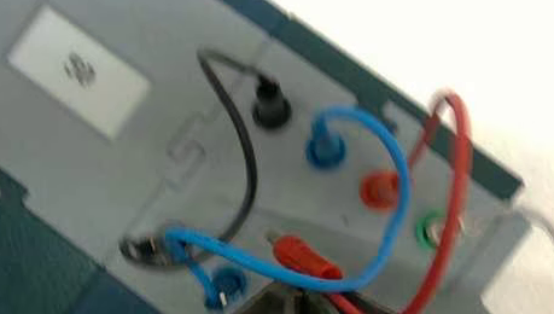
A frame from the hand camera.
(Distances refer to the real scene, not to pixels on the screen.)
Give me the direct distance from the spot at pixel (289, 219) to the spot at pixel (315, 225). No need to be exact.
10 mm
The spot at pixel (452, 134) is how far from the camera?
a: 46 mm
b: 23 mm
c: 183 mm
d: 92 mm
c
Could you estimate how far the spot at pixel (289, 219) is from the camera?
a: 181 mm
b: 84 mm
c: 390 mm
a
